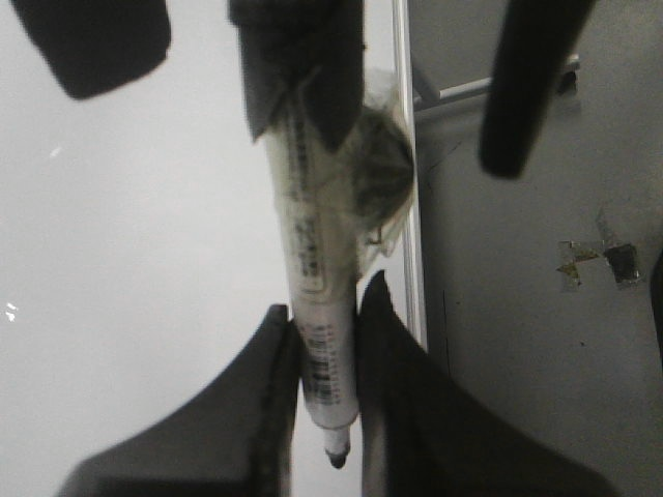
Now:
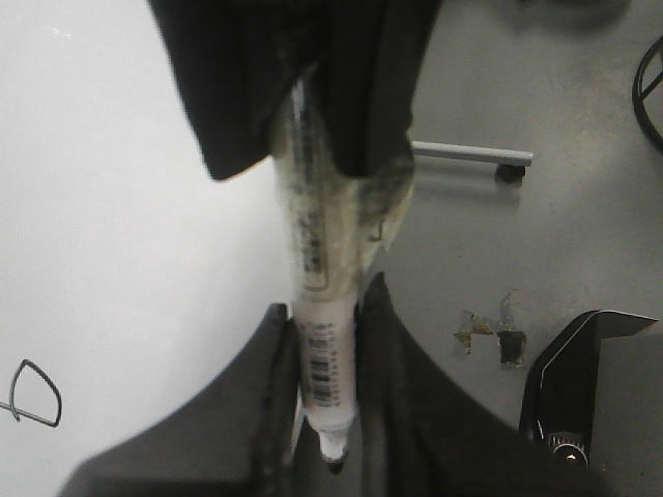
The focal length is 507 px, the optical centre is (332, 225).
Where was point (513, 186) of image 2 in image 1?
[567, 96]
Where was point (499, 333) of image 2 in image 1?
[605, 253]
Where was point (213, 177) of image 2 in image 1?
moved
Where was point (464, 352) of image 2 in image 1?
[574, 284]
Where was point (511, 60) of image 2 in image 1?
out of view
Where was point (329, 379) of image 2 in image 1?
moved
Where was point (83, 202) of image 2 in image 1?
[153, 322]
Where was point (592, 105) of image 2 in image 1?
out of view
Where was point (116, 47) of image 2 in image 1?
[128, 161]
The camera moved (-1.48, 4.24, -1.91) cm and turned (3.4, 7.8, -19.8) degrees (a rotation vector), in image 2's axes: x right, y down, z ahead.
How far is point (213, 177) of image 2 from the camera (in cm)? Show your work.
Match in image 1: it moved, so can't triangulate
Depth by eye ≈ 7.9 cm
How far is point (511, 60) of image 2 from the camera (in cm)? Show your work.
Match in image 1: out of view, so can't triangulate
Depth by eye ≈ 148.2 cm
